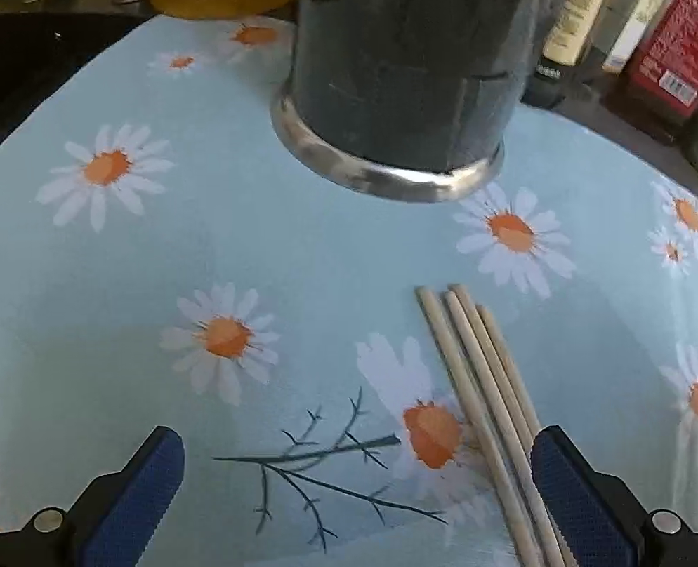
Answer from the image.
How much greater is the camera distance to the surface at (x=468, y=76) than to the surface at (x=150, y=476) (inches)? 1.9 in.
Is the surface at (x=185, y=95) farther from the camera than the surface at (x=310, y=266), or is it the other way around? The surface at (x=185, y=95).
Next: the surface at (x=685, y=332) or the surface at (x=265, y=461), which is closer to the camera? The surface at (x=265, y=461).
Estimate how far from the lens the surface at (x=682, y=82) is. Give it in inches. 8.6 in.
Taking depth into account, what's the distance between the surface at (x=682, y=82) and the surface at (x=265, y=461) (inches)? 13.7 in.
